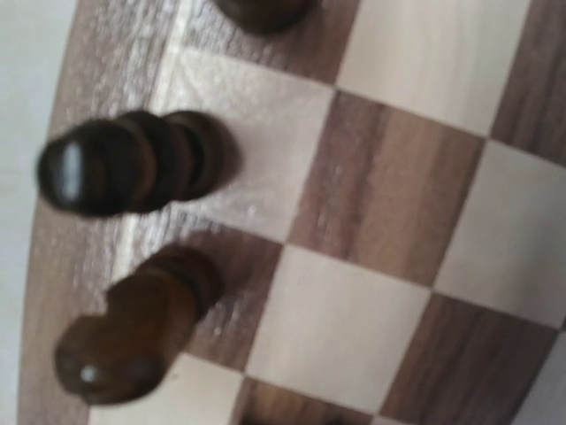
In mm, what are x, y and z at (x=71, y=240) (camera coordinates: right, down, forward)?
(-45, 6, 93)

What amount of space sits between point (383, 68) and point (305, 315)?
0.049m

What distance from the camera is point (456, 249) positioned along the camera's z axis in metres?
0.082

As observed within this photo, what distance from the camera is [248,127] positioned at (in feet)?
0.272

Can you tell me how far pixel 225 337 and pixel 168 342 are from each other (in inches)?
1.22

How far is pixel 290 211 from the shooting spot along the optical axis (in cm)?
8.5

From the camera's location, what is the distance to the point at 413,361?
8.8cm

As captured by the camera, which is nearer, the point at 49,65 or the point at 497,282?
the point at 497,282

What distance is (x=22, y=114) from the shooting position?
0.376ft

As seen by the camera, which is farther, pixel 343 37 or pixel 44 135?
pixel 44 135

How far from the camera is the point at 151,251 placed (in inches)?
3.57

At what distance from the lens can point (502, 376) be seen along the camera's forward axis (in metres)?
0.086

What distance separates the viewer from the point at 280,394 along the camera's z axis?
9.3 cm

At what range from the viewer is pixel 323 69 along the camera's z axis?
0.259 feet

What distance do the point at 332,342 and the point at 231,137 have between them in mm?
45

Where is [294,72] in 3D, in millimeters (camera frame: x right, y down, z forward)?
(3, -25, 80)

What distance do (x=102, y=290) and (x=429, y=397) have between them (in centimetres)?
7.4

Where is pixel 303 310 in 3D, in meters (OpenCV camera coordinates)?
(0.005, 0.019, 0.088)

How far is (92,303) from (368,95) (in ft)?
0.238

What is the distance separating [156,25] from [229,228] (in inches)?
1.65

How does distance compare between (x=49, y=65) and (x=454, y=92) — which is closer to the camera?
(x=454, y=92)
